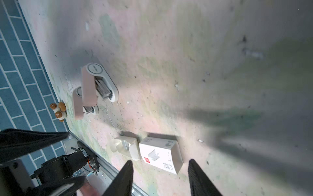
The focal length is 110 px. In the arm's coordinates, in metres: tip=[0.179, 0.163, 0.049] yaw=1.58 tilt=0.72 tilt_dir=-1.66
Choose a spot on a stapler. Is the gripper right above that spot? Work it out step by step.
Stapler: at (101, 85)
Going straight down, the gripper lands at: (182, 138)
Gap right in the picture: about -0.135 m
Gap up in the picture: about 0.039 m
Picture right, in the arm's axes = (cos(yaw), sin(yaw)) = (cos(1.58), sin(1.58)) = (-0.009, 1.000)
Picture up, in the arm's axes = (-sin(yaw), cos(yaw)) = (-1.000, -0.009)
Move = gap right * picture right + gap up * picture up = -0.135 * (-0.009, 1.000) + 0.039 * (-1.000, -0.009) = (-0.038, -0.135) m
New position = tip + move = (0.179, 0.163) + (-0.038, -0.135) = (0.141, 0.028) m
Length of the move = sqrt((-0.038)^2 + (-0.135)^2) = 0.140 m
Lined up (within 0.02 m)? 0.140 >= 0.02, so no
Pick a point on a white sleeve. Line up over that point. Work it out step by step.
White sleeve: at (161, 156)
Going straight down, the gripper lands at: (182, 138)
Gap right in the picture: about -0.016 m
Gap up in the picture: about -0.021 m
Picture right, in the arm's axes = (cos(yaw), sin(yaw)) = (cos(1.58), sin(1.58)) = (-0.009, 1.000)
Picture up, in the arm's axes = (-sin(yaw), cos(yaw)) = (-1.000, -0.009)
Move = gap right * picture right + gap up * picture up = -0.016 * (-0.009, 1.000) + (-0.021) * (-1.000, -0.009) = (0.021, -0.016) m
New position = tip + move = (0.179, 0.163) + (0.021, -0.016) = (0.200, 0.147) m
Length of the move = sqrt(0.021^2 + (-0.016)^2) = 0.026 m
Lined up before moving (within 0.02 m)? 0.026 >= 0.02, so no
